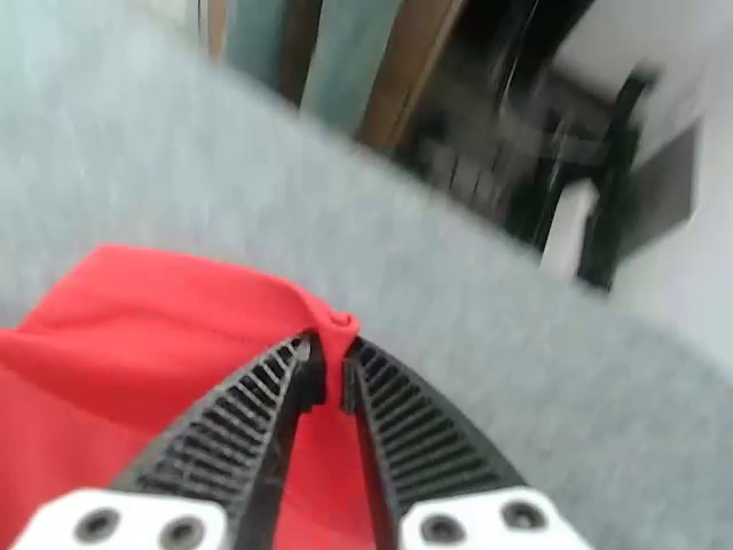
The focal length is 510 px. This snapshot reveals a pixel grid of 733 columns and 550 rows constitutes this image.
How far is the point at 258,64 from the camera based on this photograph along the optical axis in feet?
3.25

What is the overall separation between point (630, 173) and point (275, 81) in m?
0.96

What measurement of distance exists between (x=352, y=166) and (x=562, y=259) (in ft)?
2.97

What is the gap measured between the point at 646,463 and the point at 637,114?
4.716ft

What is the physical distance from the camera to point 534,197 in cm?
144.7

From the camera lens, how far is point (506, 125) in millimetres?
1580

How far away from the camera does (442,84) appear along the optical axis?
1.60m

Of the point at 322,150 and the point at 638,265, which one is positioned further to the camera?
the point at 638,265

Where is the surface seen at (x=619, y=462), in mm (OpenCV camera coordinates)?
(177, 137, 380)

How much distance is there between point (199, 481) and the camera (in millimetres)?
84

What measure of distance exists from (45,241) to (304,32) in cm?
86.2

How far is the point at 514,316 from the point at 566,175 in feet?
4.02

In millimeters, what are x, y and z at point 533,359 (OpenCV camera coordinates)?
(121, 65, 400)

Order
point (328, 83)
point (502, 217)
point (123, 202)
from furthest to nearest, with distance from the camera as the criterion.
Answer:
point (502, 217), point (328, 83), point (123, 202)

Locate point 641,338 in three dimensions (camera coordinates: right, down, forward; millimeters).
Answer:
(223, 53, 437)

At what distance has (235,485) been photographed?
0.08 metres

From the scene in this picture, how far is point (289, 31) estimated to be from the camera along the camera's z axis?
40.51 inches

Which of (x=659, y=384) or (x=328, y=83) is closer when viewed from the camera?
(x=659, y=384)

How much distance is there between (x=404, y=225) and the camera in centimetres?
42.5

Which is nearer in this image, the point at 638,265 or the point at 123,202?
the point at 123,202

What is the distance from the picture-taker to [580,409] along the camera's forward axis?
0.39 metres

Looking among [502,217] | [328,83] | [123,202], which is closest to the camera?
[123,202]

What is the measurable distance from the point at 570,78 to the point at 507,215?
2.168 ft
